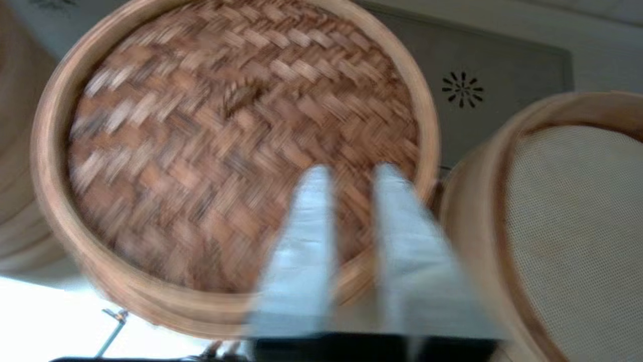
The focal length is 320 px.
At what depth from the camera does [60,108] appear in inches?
8.47

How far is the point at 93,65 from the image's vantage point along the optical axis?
0.23 meters

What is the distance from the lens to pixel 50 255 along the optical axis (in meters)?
0.36

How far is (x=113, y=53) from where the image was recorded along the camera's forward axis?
0.762 ft

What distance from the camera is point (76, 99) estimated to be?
225 millimetres

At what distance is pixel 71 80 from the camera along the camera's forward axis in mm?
219
